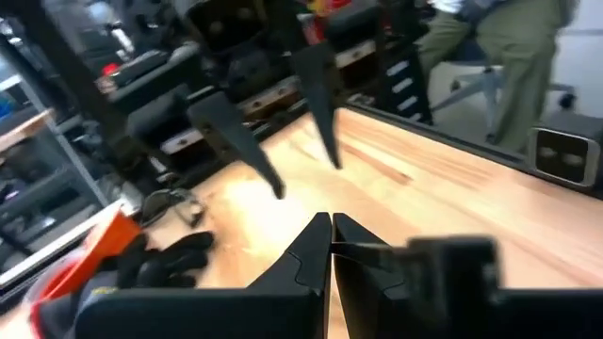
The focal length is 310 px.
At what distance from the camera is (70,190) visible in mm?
2088

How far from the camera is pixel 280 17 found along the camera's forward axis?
20.3 centimetres

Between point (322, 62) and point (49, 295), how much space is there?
1.348ft

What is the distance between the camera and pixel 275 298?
0.034 m

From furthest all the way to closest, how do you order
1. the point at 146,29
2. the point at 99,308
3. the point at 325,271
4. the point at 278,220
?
the point at 278,220 > the point at 146,29 > the point at 325,271 > the point at 99,308

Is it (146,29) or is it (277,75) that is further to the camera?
(146,29)

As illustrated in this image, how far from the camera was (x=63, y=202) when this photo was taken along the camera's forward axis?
210.2 cm

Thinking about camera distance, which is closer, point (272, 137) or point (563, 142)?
point (563, 142)

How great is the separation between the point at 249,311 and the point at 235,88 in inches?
8.07

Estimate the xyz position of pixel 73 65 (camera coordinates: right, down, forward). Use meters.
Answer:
(-0.321, -0.149, 0.420)

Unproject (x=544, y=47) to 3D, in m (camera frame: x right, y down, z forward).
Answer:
(0.763, -0.398, 0.959)

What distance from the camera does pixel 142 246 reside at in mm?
397

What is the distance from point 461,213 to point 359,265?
0.239 meters

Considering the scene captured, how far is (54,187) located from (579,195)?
98.25 inches

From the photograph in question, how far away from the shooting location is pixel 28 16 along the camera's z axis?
14.60 inches

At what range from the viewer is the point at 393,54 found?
61.2 centimetres

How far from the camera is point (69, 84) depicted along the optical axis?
417mm
